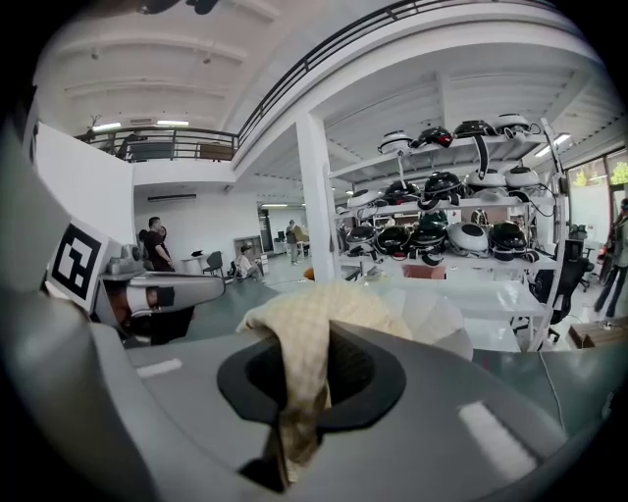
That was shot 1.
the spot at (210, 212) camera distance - 3.54 m
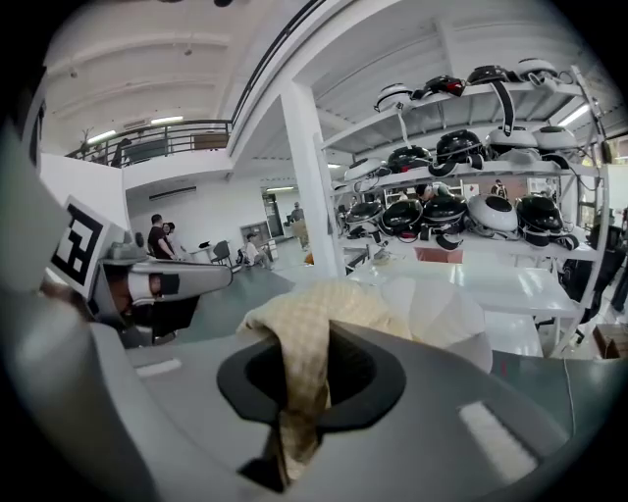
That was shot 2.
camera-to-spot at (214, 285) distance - 0.14 m
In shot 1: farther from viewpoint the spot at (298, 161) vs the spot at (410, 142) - The spot at (298, 161)
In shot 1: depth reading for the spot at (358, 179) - 1.58 m
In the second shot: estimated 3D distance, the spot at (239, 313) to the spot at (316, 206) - 1.54 m
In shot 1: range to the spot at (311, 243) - 1.59 m
